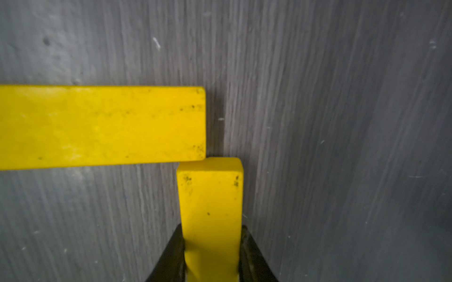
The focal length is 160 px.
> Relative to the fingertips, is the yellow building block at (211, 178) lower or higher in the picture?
higher
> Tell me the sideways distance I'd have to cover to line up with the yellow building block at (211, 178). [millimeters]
5 mm left
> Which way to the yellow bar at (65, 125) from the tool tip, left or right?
left
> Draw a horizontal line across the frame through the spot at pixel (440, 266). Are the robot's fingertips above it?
yes
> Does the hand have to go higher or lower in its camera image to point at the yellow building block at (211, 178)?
up
